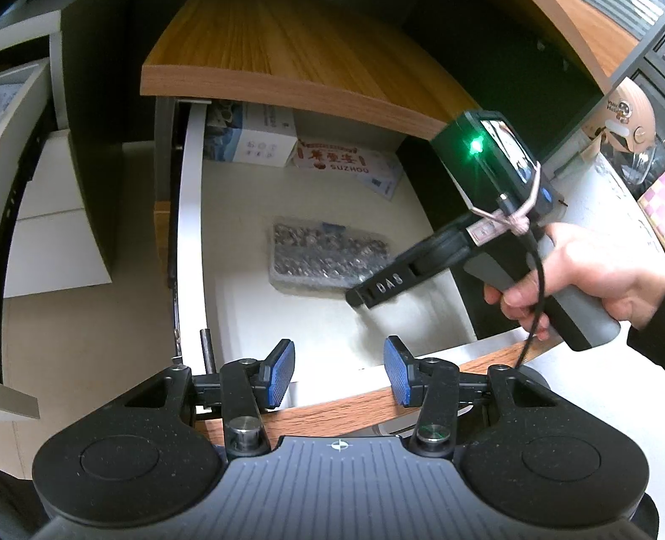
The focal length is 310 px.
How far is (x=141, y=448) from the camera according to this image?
5.2 cm

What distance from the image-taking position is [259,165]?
34.5cm

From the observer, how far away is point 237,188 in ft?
1.030

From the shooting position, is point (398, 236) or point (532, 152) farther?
point (532, 152)

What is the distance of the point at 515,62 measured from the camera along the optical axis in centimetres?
45.8

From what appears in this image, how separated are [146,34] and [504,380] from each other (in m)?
0.888

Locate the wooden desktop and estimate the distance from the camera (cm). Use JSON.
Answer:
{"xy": [290, 51], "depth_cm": 21.9}

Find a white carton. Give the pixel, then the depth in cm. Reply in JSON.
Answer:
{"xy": [252, 142], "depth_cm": 31.2}

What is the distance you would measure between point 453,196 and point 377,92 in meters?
0.194

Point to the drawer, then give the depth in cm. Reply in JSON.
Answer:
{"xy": [193, 232], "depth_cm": 19.2}

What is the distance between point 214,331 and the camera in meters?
0.235

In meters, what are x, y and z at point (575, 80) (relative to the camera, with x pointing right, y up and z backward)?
(0.433, 0.346, -0.363)

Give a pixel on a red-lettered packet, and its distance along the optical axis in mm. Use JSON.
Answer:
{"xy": [349, 165], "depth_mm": 409}

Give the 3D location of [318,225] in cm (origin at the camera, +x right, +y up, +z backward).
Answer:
(-1.5, 4.6, -33.1)

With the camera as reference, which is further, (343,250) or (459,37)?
(459,37)

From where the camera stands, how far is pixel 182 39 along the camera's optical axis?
0.583ft

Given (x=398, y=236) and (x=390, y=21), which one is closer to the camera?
(x=398, y=236)

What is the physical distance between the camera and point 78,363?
0.461 metres

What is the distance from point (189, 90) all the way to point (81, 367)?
1.935ft

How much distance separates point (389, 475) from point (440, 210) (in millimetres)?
389

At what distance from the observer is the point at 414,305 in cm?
33.6
